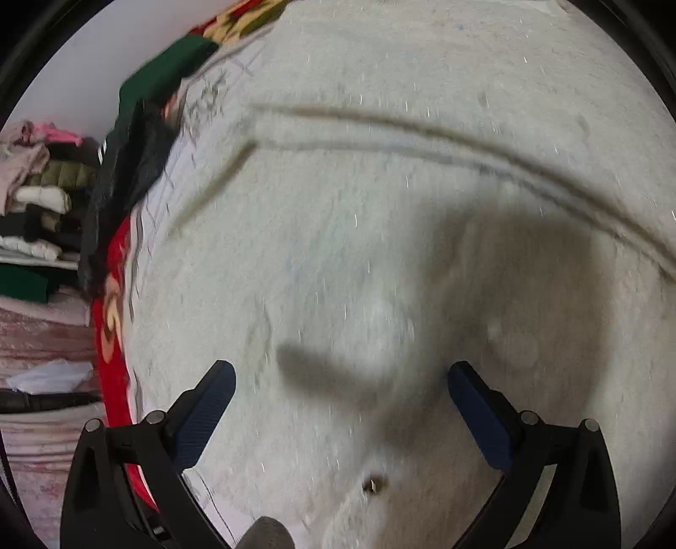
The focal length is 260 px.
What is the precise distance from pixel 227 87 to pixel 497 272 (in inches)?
13.83

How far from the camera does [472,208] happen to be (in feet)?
0.359

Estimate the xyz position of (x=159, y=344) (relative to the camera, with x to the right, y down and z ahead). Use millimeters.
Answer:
(-177, 57, 211)

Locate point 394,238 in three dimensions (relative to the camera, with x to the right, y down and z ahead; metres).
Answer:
(0.028, -0.024, 0.126)

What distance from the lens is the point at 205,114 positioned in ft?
0.804

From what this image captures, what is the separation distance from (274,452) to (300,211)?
6.06 inches

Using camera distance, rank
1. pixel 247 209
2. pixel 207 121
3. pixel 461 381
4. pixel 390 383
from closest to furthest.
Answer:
pixel 461 381 → pixel 390 383 → pixel 247 209 → pixel 207 121

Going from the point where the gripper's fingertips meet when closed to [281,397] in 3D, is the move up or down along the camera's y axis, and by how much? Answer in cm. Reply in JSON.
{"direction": "down", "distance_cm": 3.1}

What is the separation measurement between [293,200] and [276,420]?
13.7 centimetres

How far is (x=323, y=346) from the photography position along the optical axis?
13.6 centimetres

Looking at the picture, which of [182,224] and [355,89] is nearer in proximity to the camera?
[355,89]

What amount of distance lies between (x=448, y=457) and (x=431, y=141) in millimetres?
164

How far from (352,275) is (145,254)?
0.894 feet

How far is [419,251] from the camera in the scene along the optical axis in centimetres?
12.0

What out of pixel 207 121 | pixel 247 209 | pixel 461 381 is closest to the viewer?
pixel 461 381

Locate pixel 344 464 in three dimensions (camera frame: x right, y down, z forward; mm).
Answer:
(4, 99, 121)

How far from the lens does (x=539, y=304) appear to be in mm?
91

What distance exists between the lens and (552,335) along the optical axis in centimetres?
8.6

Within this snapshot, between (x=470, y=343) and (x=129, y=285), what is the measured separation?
0.387 m

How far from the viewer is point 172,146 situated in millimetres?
278

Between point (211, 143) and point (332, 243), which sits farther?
point (211, 143)

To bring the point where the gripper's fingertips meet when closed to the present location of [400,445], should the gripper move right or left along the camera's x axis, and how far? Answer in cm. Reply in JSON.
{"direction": "right", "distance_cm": 3.2}

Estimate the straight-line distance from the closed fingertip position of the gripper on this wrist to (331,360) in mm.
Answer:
5

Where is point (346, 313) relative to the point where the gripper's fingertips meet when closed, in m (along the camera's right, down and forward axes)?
(0.005, -0.022, 0.002)

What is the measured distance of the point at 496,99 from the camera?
94 millimetres

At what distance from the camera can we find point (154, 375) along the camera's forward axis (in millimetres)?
217
